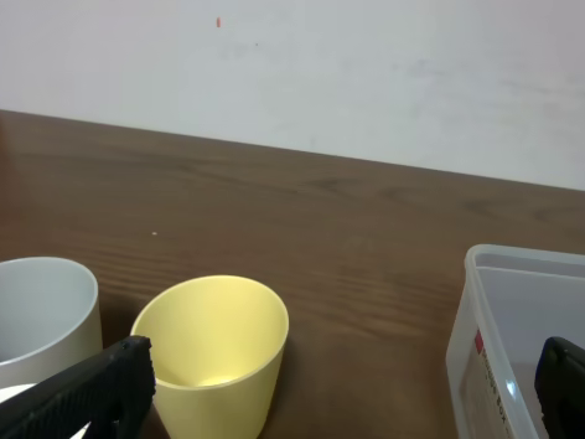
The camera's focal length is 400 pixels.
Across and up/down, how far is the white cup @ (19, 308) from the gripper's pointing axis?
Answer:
18.9cm to the left and 7.9cm down.
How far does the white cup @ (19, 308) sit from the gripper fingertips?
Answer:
23.5cm.
